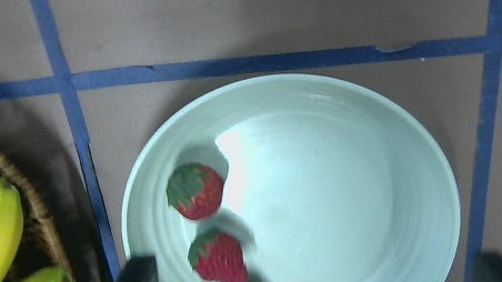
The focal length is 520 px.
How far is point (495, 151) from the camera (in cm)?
30.6
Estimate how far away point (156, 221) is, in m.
0.313
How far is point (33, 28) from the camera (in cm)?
27.8
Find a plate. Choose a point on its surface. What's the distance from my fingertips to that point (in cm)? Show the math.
Where the fingertips would meet: at (312, 266), depth ~ 15.9 cm
Plate: at (341, 197), depth ~ 31.3 cm
Forward = object depth - fingertip depth = 31.3 - 15.9 = 15.4 cm
Right of the fingertips ~ 2.8 cm
Down from the fingertips ~ -0.4 cm
Straight-line distance = sqrt(forward**2 + right**2 + down**2) = sqrt(15.4**2 + 2.8**2 + (-0.4)**2) = 15.7 cm
